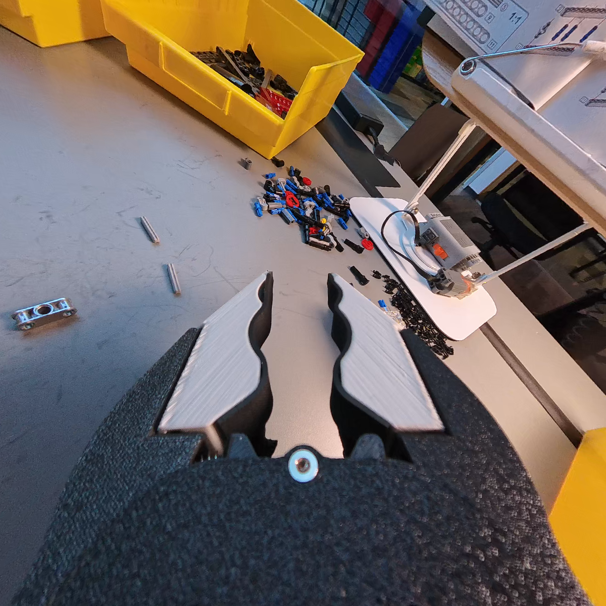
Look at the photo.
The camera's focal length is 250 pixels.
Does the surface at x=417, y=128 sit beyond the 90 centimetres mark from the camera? yes
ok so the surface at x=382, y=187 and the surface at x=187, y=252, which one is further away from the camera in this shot the surface at x=382, y=187
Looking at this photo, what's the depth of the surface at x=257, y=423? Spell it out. seven centimetres
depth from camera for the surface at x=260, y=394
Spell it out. seven centimetres
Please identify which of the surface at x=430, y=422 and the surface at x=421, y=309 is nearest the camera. the surface at x=430, y=422
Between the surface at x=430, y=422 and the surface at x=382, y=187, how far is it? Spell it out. forty-three centimetres
